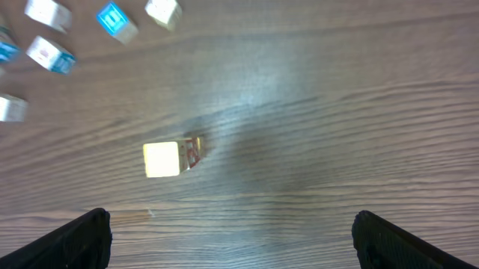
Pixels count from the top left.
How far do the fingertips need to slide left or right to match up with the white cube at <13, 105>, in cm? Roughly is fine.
left: 30 cm
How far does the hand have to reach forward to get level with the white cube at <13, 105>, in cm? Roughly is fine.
~24 cm
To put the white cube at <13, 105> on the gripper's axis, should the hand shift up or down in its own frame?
down
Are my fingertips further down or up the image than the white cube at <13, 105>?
down
